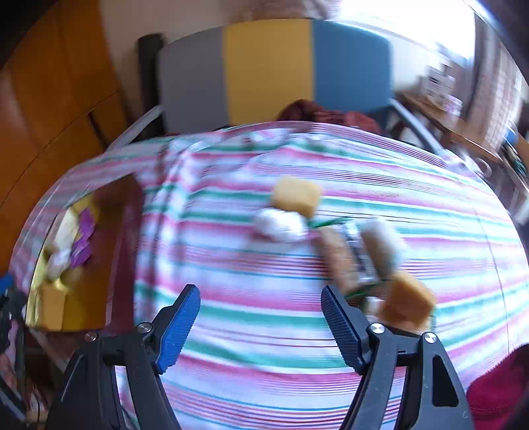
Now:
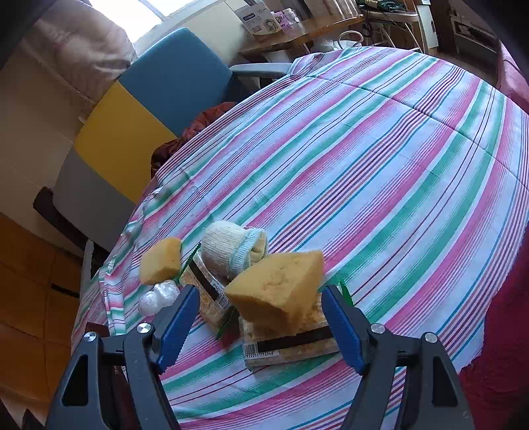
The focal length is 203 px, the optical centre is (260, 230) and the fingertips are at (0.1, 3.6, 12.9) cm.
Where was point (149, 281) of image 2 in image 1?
[281, 202]
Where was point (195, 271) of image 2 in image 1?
[345, 235]
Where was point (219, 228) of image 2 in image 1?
[389, 225]
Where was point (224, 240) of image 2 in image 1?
[392, 238]
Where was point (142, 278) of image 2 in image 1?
[279, 195]
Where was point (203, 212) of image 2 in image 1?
[351, 193]
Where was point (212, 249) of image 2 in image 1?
[382, 236]
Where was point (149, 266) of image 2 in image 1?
[292, 190]
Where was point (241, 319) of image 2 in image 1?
[373, 299]
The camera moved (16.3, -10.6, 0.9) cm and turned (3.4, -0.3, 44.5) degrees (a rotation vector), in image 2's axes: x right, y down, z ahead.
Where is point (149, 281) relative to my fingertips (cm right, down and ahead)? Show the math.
Match in image 1: (281, 202)
Lens distortion: too large to triangulate
Depth ≈ 25.6 cm
Right of the camera ≈ -16.0 cm
Down from the camera ≈ 7.4 cm
Offset = (right, down, depth) - fingertips = (-16.0, 7.4, 25.6) - (0.1, 3.6, 12.9) = (-16.1, 3.8, 12.7) cm
If I closed now, would that point be between the fingertips? no
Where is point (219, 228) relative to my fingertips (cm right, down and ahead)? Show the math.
Match in image 1: (389, 225)
Lens distortion: too large to triangulate
Depth ≈ 21.5 cm
Right of the camera = (x - centre x) × depth / focal length = (219 - 260) × 21.5 / 203 = -4.3 cm
Down from the camera = (y - centre y) × depth / focal length = (228 - 230) × 21.5 / 203 = -0.2 cm
Offset = (right, down, depth) - fingertips = (-4.3, -0.2, 21.5) - (0.1, 3.6, 12.9) = (-4.4, -3.8, 8.6) cm
If I closed now, would that point be between the fingertips? no
